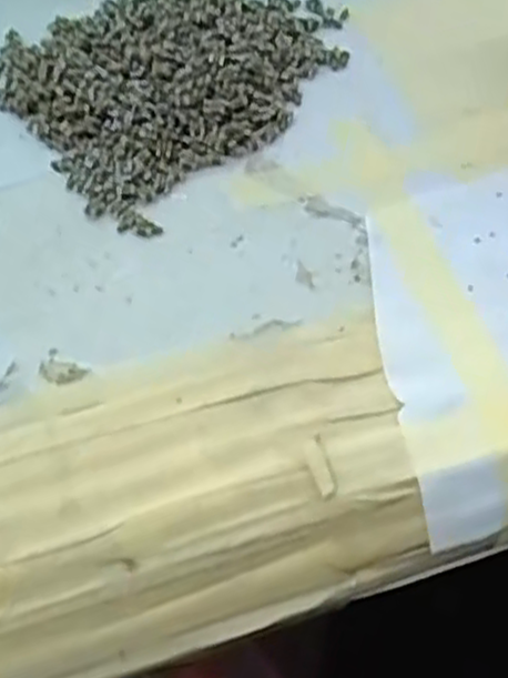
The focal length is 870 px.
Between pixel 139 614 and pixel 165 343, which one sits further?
pixel 165 343

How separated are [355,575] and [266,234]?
113mm

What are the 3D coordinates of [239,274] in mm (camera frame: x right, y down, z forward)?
(-5, -20, 274)

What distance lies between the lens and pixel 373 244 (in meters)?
0.27

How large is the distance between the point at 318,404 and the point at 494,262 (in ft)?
0.25

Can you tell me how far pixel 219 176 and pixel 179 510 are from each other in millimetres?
123

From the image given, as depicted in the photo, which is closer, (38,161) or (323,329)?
(323,329)

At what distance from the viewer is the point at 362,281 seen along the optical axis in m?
0.27

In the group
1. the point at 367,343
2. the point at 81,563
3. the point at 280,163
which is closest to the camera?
the point at 81,563

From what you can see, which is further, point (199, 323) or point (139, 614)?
point (199, 323)

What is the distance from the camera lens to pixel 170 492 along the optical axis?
0.736ft

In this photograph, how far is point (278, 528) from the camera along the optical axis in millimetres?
221

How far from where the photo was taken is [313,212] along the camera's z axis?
0.29m

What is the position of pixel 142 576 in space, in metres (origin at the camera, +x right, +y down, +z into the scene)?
(-0.029, 0.061, 0.218)

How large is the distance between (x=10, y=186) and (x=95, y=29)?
0.255 ft

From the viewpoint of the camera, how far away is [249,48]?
12.51 inches

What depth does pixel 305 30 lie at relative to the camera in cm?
33.2

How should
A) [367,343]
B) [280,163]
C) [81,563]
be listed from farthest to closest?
1. [280,163]
2. [367,343]
3. [81,563]

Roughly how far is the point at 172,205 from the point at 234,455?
0.324 ft

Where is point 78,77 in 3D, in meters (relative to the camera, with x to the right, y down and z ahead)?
(-0.061, -0.091, 0.317)

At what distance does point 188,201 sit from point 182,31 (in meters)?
0.08

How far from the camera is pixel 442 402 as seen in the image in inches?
9.31

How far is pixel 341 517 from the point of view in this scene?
223 mm
